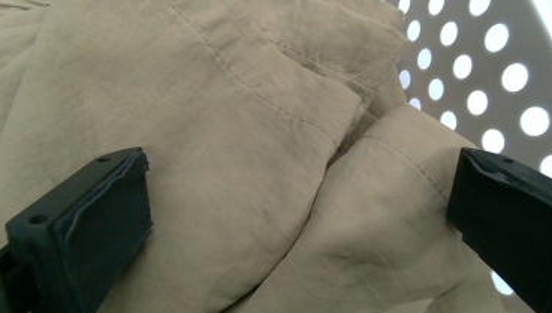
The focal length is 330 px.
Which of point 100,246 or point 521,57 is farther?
point 521,57

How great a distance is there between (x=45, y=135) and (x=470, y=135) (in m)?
0.137

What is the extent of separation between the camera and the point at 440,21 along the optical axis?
0.420 ft

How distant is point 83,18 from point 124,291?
79 millimetres

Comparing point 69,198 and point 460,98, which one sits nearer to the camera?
point 69,198

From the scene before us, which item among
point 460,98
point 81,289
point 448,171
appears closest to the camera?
point 81,289

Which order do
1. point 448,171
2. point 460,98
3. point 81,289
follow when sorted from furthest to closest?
1. point 460,98
2. point 448,171
3. point 81,289

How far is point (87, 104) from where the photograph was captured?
0.094m

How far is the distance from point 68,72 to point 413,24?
0.136 metres

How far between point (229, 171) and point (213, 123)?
0.016 meters

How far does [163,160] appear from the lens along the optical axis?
98mm

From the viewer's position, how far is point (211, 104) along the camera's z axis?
0.104 m

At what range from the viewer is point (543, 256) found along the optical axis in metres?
0.065

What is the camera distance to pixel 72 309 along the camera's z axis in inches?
2.43

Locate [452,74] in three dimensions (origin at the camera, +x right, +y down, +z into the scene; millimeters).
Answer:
(68, -32, 124)

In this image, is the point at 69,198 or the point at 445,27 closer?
the point at 69,198

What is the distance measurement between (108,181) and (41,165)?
0.034m

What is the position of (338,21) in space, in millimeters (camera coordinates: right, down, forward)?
(22, -46, 111)

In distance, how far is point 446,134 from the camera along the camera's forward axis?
0.106 metres

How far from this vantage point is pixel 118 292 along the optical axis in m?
0.089

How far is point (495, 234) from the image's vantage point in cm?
7.7

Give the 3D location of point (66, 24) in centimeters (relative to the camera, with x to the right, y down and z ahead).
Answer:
(-6.1, -3.8, 9.4)
